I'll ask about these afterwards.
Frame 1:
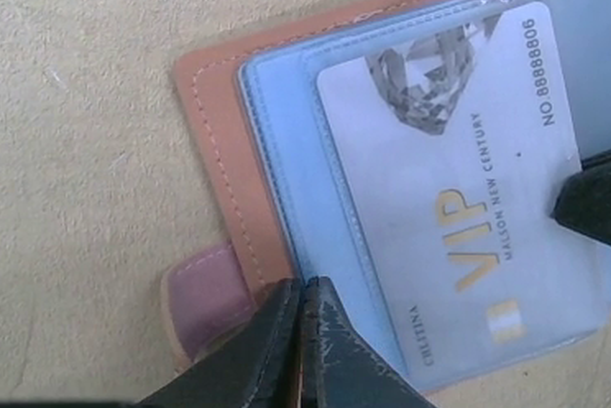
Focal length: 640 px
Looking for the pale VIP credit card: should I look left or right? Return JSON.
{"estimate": "right"}

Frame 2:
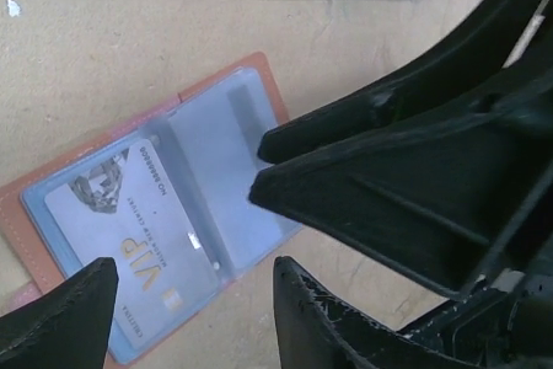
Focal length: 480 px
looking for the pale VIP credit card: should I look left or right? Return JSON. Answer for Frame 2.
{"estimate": "left"}

